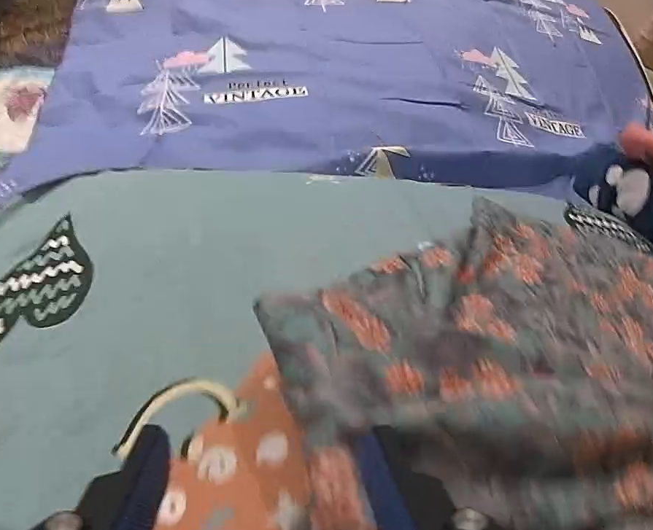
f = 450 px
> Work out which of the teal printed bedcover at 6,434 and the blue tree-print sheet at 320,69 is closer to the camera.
The teal printed bedcover.
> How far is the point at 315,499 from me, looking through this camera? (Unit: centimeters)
15.9 centimeters.
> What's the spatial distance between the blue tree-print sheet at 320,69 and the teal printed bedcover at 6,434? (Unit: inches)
28.6 inches.
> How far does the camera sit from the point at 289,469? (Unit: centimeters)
18.5 centimeters.
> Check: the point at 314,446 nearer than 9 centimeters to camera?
No.
